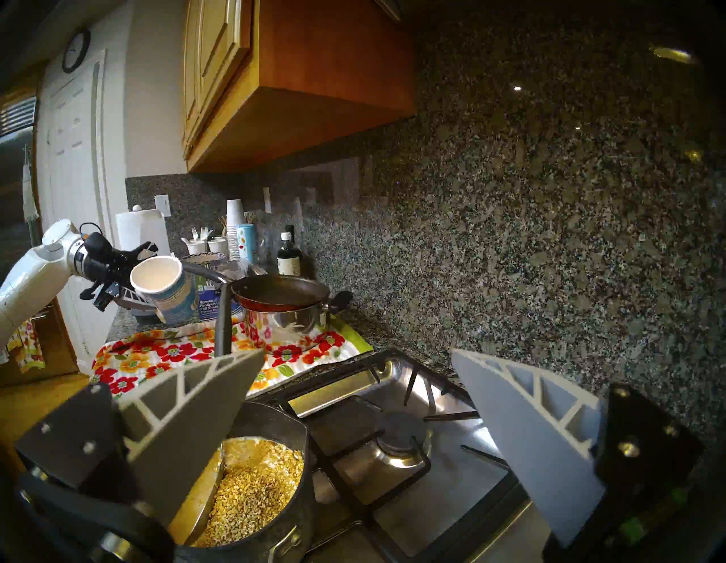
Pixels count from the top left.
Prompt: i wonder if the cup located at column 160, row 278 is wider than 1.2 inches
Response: Yes

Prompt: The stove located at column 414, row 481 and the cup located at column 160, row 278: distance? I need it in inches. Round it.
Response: 18

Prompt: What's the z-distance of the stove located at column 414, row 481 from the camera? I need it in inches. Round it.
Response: 11

